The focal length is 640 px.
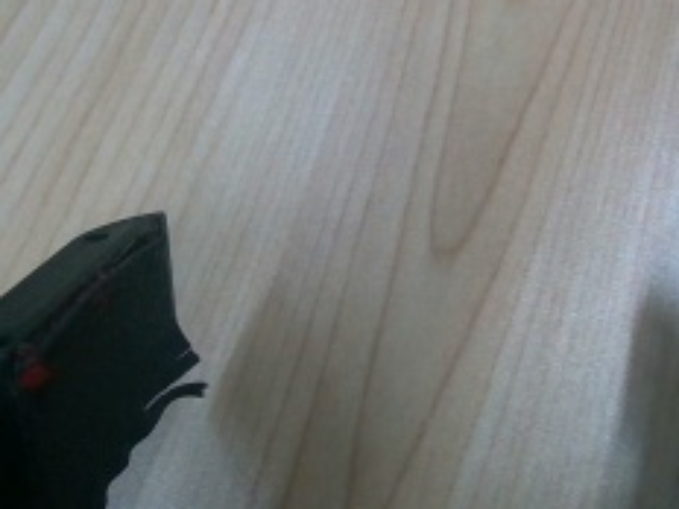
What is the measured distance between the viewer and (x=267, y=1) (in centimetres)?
13.8

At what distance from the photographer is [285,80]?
130 mm

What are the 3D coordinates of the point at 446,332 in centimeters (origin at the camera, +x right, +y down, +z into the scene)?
(1.8, 1.3, 10.8)

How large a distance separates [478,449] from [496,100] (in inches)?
2.54

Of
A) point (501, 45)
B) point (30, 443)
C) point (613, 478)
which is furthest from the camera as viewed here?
point (501, 45)

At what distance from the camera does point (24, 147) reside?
0.443 ft

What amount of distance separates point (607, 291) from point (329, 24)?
0.255ft

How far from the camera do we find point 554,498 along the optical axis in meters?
0.10

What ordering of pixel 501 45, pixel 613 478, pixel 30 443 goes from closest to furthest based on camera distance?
pixel 30 443 → pixel 613 478 → pixel 501 45

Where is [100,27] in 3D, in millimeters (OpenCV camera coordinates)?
(-53, -50, 143)

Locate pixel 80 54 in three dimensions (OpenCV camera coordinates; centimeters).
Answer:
(-5.6, -4.4, 14.1)

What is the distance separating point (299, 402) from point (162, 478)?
0.084 ft

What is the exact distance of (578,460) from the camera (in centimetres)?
9.8

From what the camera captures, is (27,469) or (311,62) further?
(311,62)

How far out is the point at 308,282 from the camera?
11.5 centimetres

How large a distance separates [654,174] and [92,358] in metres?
0.10

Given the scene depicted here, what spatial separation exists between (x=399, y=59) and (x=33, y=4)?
0.09m

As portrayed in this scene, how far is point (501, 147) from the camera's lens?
0.12 m

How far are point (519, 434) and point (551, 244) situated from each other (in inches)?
1.30

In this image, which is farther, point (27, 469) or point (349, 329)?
point (349, 329)

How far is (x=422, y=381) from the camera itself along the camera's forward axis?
106mm

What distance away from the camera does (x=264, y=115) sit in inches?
5.04

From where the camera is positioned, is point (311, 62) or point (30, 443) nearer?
point (30, 443)
